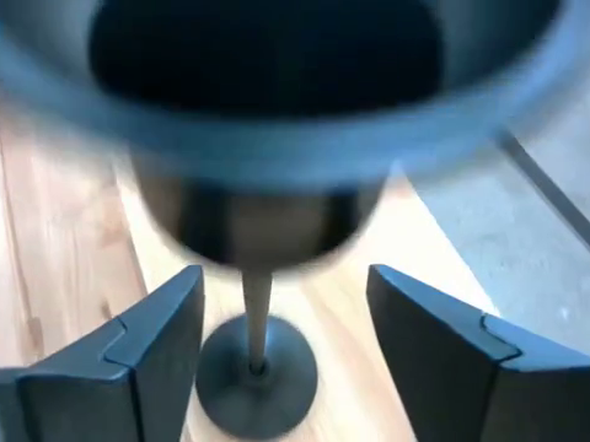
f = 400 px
| distance from fingertips to the black candle stick holder located at (258,367) | 0.108 metres |
